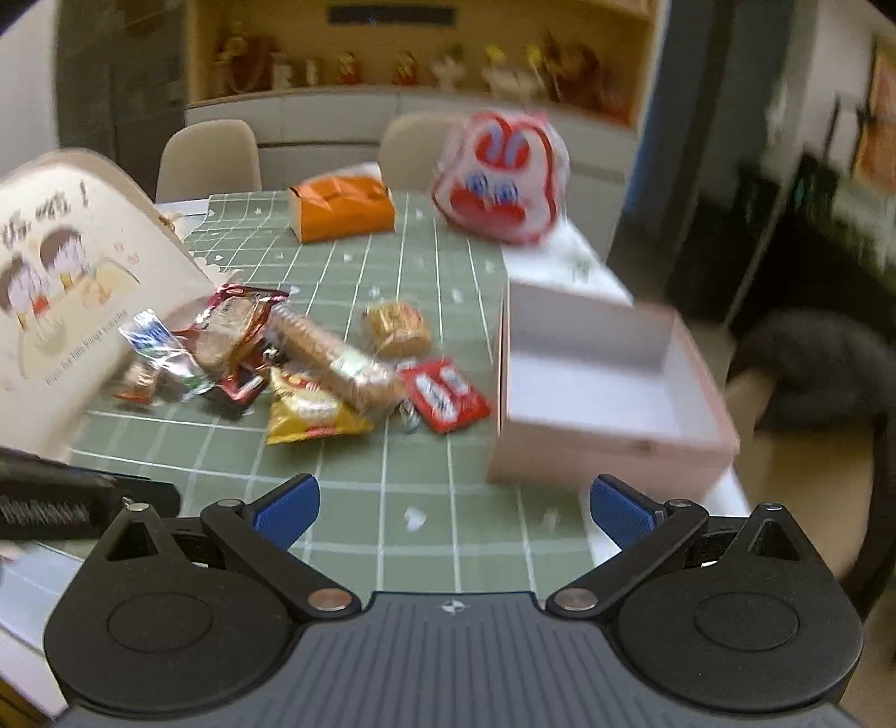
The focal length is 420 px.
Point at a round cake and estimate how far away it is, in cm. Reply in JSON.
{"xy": [399, 329], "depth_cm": 38.7}
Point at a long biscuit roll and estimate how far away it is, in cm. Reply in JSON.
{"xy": [331, 359], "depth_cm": 32.8}
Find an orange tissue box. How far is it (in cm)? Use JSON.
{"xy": [343, 211], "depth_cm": 56.6}
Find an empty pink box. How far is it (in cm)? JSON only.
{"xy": [606, 449], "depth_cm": 28.0}
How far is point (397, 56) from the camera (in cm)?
123.6
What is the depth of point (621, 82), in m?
1.18
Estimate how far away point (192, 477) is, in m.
0.27
